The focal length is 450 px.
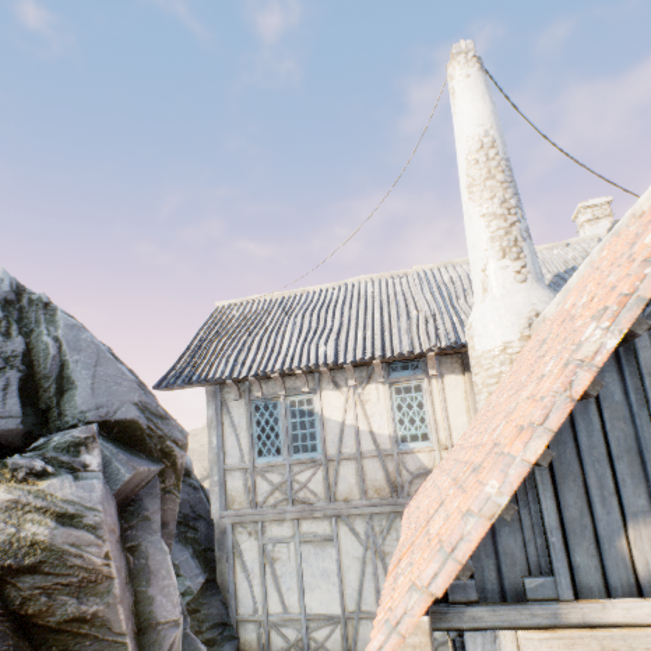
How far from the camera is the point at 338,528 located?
8519 mm

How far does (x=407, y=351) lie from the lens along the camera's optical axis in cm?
858

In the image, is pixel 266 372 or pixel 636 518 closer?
pixel 636 518

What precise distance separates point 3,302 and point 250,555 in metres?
6.32

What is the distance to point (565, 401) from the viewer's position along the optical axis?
2.15 meters

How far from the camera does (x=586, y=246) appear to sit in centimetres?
1161

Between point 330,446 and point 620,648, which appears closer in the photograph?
point 620,648

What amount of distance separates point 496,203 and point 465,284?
2777mm

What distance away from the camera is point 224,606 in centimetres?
846

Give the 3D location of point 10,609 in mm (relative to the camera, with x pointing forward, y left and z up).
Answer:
(4218, 3164, -2864)

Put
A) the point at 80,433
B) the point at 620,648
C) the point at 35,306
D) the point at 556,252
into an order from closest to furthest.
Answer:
the point at 620,648 → the point at 80,433 → the point at 35,306 → the point at 556,252

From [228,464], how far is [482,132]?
8.44 meters

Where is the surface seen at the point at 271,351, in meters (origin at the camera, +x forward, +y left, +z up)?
(9.87, 1.19, -0.62)

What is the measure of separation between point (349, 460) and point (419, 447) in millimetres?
1414

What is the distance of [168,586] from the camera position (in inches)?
218

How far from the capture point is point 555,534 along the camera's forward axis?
2.33 meters

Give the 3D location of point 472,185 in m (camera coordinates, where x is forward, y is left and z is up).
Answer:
(8.91, -2.83, 2.65)

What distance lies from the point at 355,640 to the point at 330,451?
3.51m

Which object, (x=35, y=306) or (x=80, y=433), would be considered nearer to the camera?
(x=80, y=433)

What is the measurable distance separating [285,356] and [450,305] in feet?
12.6

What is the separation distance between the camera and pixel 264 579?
850 centimetres

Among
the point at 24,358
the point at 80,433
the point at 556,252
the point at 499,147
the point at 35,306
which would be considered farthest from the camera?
the point at 556,252

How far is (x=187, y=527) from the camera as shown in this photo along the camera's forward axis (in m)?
8.97
